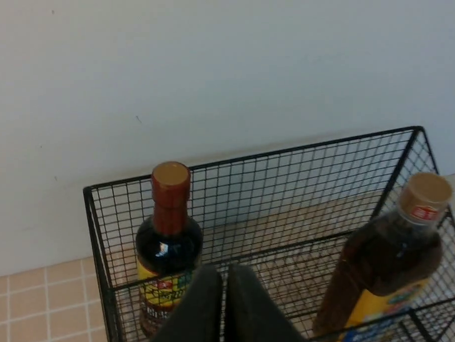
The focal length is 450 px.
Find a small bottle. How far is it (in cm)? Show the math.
Pixel: (170, 232)
Endpoints: (136, 250), (201, 247)
Apparent span = √((201 − 136)² + (250 − 247)²) = 65 px
Physical span ≈ 5.9 cm
Distance = focal length × physical span / apparent span = 450 × 5.9 / 65 = 40.8 cm
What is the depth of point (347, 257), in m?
0.41
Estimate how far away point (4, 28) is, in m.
0.37
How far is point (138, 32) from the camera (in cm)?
40.6
